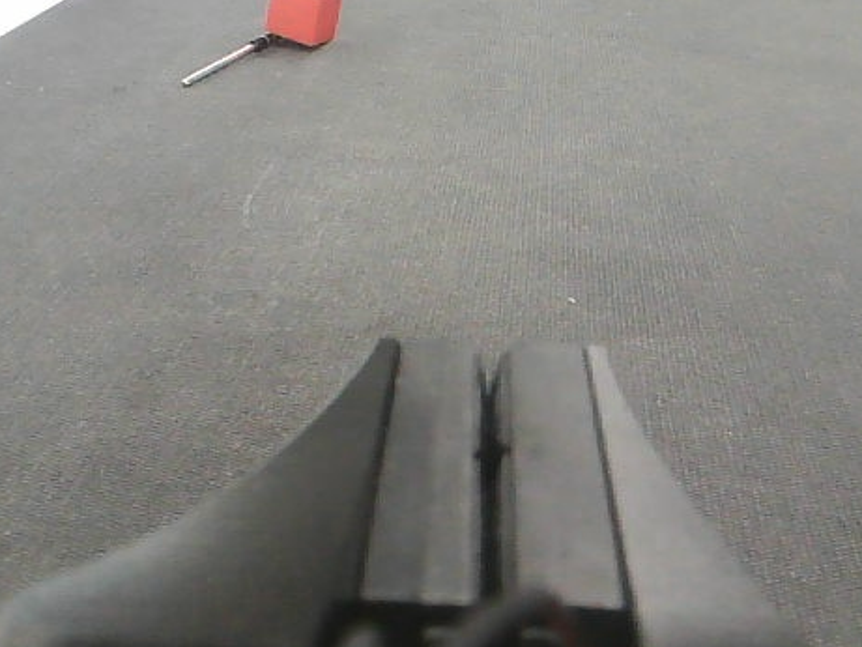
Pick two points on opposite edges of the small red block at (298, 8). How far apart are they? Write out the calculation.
True size ≈ 4.4 cm
Edge pixels: (270, 4), (336, 15)
Size in pixels = √((336 − 270)² + (15 − 4)²) = 67 px
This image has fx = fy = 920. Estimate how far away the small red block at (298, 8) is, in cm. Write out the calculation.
Distance = focal length × true size / size in pixels = 920 × 4.4 / 67 = 60.4 cm
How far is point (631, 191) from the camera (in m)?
0.45
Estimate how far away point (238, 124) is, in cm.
49.4
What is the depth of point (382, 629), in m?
0.07
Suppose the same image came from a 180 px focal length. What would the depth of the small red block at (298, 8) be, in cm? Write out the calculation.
Distance = focal length × true size / size in pixels = 180 × 4.4 / 67 = 11.8 cm
